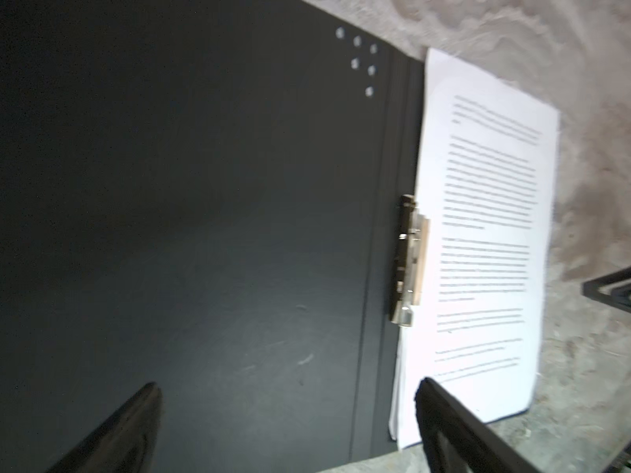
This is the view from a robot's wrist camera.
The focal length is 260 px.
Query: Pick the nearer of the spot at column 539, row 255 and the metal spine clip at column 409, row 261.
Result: The metal spine clip at column 409, row 261.
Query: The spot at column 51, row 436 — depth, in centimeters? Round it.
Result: Approx. 12cm.
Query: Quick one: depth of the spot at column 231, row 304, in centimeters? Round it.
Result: Approx. 16cm.
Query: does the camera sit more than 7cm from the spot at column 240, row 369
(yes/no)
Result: Yes.
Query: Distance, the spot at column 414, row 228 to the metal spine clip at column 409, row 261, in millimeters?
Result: Approx. 26mm.
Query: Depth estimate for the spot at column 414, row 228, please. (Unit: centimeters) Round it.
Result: Approx. 23cm.
